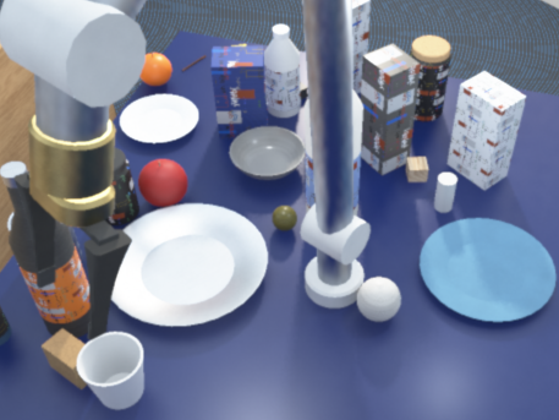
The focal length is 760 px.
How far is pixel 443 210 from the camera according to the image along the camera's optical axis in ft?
4.269

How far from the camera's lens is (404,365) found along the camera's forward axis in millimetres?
1086

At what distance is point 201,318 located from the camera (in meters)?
1.138

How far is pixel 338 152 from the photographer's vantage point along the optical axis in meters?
0.955

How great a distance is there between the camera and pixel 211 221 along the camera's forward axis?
50.88 inches

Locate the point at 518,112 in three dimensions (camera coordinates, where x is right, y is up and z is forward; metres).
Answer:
(0.402, 0.166, 1.253)

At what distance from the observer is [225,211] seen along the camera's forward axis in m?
1.295

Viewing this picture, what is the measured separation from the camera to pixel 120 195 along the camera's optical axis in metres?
1.260

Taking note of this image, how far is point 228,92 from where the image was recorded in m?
1.388

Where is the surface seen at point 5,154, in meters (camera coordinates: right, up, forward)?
(-0.545, 0.108, 1.587)

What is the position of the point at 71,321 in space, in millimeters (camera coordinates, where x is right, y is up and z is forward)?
(-298, -161, 1120)

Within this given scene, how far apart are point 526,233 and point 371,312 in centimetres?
33.2

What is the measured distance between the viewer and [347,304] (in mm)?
1162

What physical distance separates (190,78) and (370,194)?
49.4 centimetres

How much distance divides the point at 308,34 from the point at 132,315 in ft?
1.725
